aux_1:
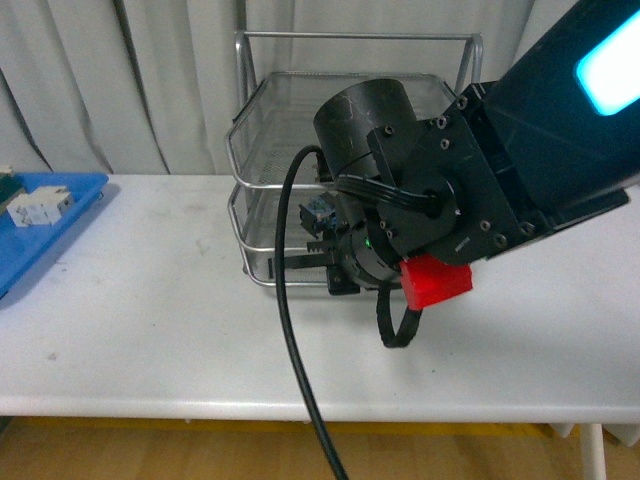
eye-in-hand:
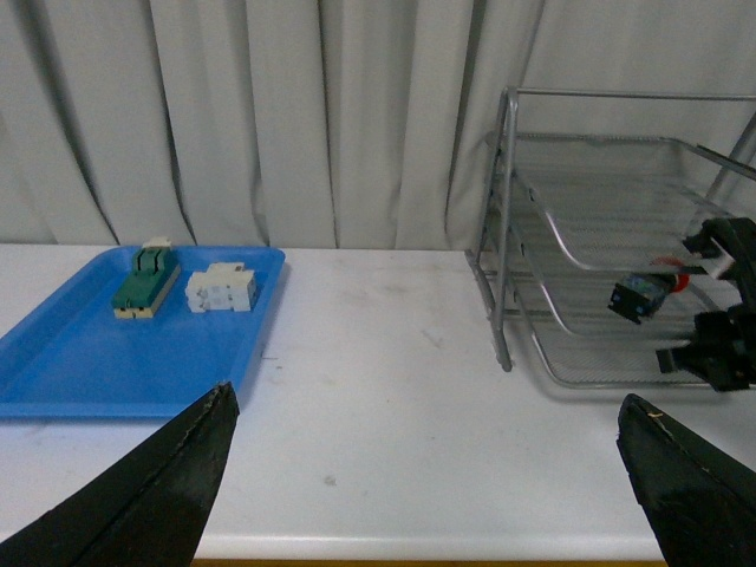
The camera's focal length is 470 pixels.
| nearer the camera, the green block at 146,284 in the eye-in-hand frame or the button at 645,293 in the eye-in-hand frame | The button |
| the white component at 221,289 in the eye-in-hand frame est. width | 8.2 cm |
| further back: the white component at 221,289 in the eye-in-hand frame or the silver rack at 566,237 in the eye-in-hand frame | The white component |
